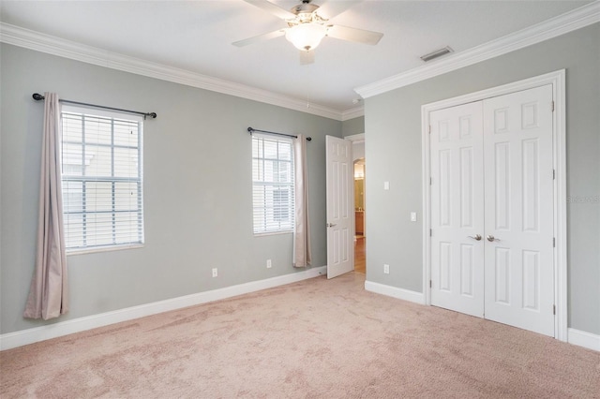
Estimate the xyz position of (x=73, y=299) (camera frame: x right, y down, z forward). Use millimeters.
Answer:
(-2274, 1003, 3010)

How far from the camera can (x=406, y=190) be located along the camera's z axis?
12.8 ft

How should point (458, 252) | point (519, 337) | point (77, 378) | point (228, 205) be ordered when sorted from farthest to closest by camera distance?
point (228, 205), point (458, 252), point (519, 337), point (77, 378)

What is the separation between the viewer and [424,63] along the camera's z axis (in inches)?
137

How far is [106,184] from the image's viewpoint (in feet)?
10.6

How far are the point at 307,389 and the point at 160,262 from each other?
2.31 meters

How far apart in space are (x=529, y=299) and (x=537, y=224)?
2.42ft

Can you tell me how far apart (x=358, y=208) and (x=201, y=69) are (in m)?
8.51

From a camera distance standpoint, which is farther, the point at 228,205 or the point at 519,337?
the point at 228,205

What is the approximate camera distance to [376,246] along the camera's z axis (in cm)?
425

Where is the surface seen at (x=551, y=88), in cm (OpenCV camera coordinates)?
(232, -103, 277)

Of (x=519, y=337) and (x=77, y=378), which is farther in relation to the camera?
(x=519, y=337)

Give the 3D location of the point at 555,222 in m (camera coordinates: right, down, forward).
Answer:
(2.35, 0.21, 2.76)

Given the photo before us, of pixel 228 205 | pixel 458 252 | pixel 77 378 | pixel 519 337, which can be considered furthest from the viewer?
pixel 228 205

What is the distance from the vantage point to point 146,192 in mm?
3457

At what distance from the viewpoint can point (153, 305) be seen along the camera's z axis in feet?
11.4

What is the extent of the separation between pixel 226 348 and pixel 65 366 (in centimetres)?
127

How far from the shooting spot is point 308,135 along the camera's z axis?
5086mm

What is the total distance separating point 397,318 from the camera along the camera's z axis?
129 inches

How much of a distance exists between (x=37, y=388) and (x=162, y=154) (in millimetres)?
2385

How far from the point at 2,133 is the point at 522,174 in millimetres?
4896

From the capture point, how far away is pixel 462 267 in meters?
3.40
